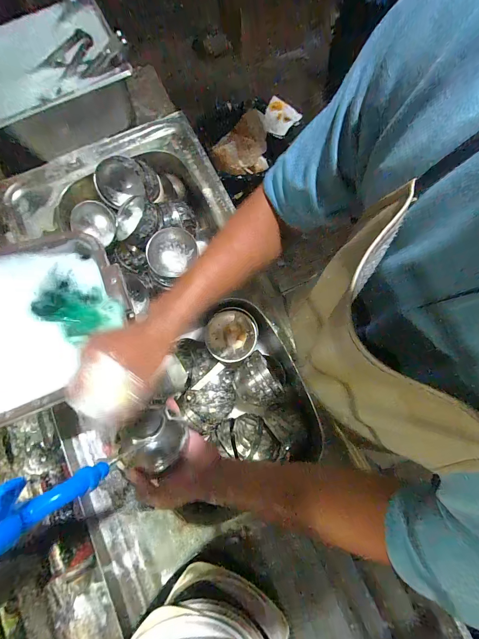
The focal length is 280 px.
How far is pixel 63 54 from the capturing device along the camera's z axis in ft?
1.80

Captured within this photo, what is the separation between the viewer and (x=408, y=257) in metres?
0.21

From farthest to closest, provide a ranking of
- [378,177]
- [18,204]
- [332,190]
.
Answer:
[18,204] → [332,190] → [378,177]

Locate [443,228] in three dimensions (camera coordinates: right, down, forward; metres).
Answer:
(0.132, -0.059, 0.181)

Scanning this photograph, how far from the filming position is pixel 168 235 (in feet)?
2.11

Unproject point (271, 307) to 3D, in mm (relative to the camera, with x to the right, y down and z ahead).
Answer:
(66, -24, 574)

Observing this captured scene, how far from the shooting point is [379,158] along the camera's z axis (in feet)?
0.75

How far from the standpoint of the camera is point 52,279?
16.82 inches

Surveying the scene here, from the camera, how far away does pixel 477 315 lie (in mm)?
172

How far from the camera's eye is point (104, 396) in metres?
0.28

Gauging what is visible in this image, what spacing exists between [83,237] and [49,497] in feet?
1.14

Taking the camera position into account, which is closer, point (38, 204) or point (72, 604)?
point (72, 604)

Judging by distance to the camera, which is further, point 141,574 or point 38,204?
point 38,204

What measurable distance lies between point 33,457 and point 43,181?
614 millimetres

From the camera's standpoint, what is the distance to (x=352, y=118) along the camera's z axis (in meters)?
0.25

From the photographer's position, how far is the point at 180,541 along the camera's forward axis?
503 mm

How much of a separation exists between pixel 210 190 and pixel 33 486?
0.67 meters

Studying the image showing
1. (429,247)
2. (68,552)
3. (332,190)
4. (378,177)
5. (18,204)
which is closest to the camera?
(429,247)

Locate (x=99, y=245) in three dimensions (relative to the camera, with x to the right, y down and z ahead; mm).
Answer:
(-216, -115, 434)

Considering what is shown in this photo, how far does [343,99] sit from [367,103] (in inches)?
1.31

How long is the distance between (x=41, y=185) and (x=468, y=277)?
847 millimetres

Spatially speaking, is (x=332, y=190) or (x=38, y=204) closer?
(x=332, y=190)

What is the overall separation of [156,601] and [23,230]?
787 mm
